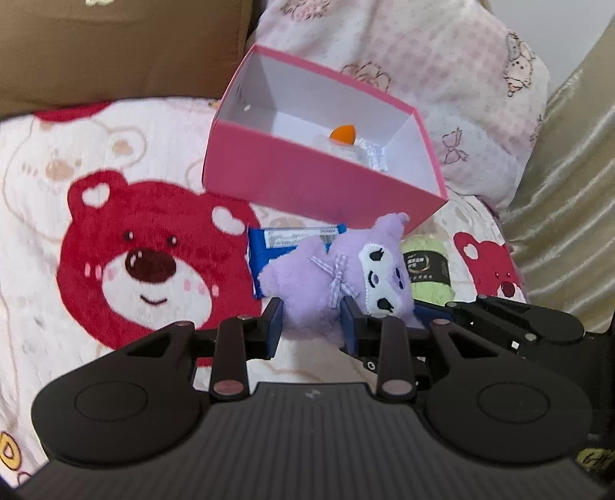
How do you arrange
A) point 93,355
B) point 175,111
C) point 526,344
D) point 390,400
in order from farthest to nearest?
point 175,111 → point 93,355 → point 526,344 → point 390,400

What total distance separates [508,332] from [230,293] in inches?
9.76

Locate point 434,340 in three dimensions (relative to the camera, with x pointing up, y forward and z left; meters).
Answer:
(-0.032, 0.080, -0.039)

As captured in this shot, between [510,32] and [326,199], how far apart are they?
1.786ft

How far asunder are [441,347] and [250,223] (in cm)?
29.3

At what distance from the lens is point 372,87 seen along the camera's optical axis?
1.353 ft

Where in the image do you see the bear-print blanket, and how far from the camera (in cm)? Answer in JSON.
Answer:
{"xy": [126, 216], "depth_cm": 27.5}

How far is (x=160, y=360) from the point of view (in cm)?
6.5

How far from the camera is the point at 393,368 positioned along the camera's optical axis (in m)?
0.068

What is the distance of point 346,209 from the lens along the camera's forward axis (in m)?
0.359

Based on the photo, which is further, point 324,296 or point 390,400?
point 324,296

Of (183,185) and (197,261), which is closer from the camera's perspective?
(197,261)

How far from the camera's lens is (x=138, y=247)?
26.3 cm

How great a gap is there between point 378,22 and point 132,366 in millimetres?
510

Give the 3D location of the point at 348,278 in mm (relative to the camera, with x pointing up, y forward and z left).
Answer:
(-22, 156, -21)

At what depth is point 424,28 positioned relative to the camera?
0.361m

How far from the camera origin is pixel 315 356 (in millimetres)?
276

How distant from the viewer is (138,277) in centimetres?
24.6
